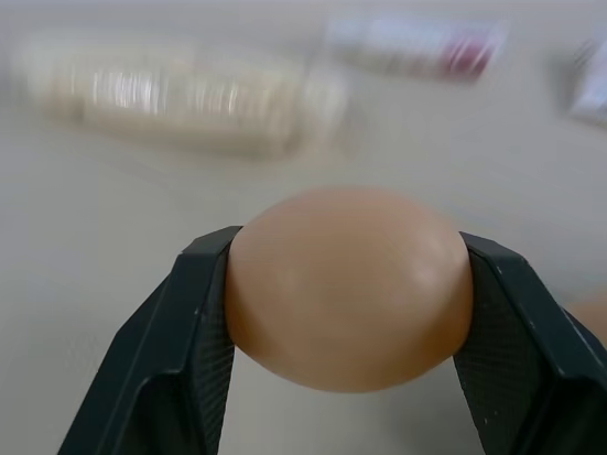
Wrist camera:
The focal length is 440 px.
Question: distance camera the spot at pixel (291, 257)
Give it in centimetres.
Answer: Its depth is about 7.6 cm.

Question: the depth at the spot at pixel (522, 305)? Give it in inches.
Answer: I'd say 2.6 in.

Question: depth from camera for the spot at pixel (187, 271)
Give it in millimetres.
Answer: Depth: 73 mm.

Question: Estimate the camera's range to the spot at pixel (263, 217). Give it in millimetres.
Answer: Depth: 86 mm.

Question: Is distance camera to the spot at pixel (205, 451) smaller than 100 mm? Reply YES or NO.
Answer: YES

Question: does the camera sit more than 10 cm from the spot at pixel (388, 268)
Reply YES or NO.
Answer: NO

